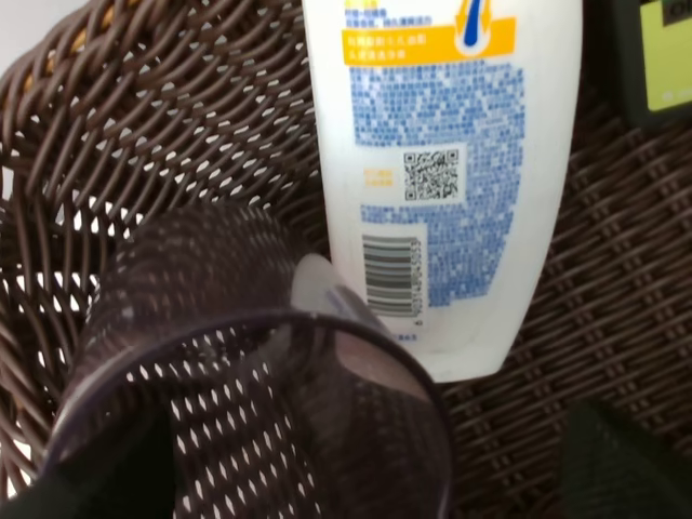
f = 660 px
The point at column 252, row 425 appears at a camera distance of 21.6 cm.
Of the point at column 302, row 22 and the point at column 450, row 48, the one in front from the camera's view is the point at column 450, row 48.
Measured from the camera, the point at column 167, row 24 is 16.8 cm away.
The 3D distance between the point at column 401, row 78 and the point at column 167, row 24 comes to 6.6 cm.
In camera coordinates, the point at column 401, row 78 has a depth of 14.1 cm.
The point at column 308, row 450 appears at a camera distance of 21.6 cm.
